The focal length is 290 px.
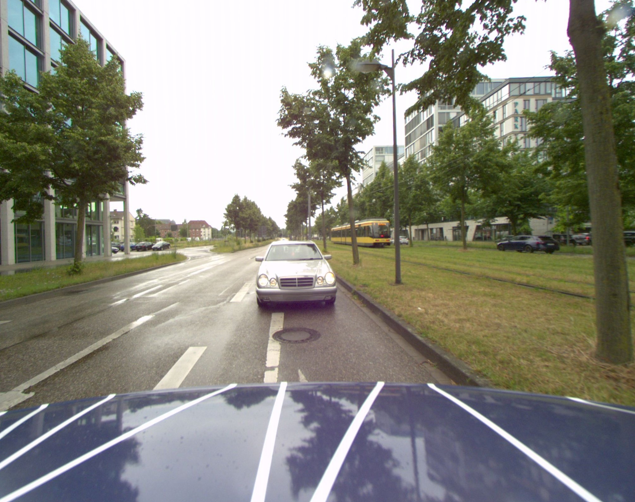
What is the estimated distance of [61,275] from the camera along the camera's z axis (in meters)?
12.5

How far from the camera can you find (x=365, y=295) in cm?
736

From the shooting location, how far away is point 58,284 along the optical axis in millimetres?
9412

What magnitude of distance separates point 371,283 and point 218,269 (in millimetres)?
9498

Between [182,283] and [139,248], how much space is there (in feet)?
137

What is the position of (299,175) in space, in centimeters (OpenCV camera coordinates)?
(-152, -589, 2218)

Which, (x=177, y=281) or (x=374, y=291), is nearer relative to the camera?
(x=374, y=291)

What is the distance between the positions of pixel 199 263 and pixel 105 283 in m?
8.05

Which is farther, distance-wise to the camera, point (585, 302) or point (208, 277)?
point (208, 277)

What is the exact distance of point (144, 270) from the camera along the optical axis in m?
14.3

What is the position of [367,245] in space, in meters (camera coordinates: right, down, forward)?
(5.24, -0.61, 32.66)

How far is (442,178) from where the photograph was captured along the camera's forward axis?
989 inches

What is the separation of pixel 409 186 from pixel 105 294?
31352 millimetres

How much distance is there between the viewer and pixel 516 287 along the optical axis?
8899 millimetres

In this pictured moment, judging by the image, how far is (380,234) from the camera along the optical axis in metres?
33.1

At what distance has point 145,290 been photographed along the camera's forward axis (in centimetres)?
927

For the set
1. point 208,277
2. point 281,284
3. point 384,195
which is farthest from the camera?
point 384,195

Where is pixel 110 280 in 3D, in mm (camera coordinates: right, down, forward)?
(-8663, 1253, 11051)

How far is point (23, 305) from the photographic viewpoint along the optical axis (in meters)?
7.16

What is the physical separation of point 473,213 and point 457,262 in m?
25.7

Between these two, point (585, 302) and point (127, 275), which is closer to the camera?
point (585, 302)

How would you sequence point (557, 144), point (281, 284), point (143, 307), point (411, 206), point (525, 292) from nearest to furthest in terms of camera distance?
point (281, 284), point (143, 307), point (525, 292), point (557, 144), point (411, 206)

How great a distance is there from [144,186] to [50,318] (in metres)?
10.4
